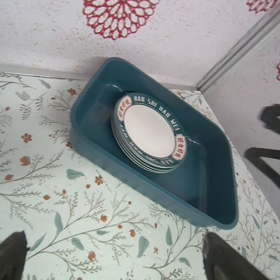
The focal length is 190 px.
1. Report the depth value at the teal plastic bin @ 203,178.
Estimated at 44.7cm.
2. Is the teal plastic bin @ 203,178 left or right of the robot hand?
Easy: right.
